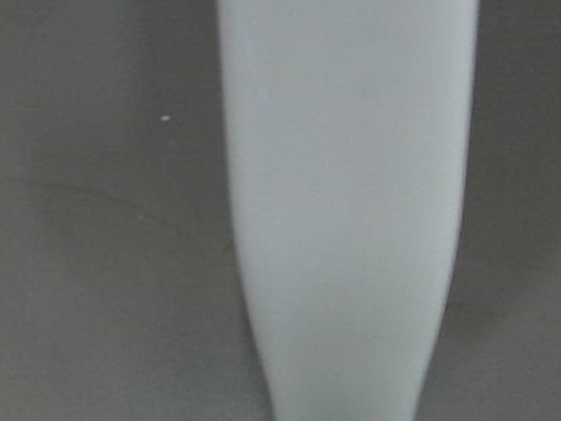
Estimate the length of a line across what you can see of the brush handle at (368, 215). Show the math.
Actual span ≈ 5.4 cm
Edge pixels: (233, 215), (459, 215)
Apparent span = 459 - 233 = 226 px
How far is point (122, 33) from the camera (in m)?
0.162
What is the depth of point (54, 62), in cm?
16.6
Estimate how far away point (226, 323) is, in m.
0.188
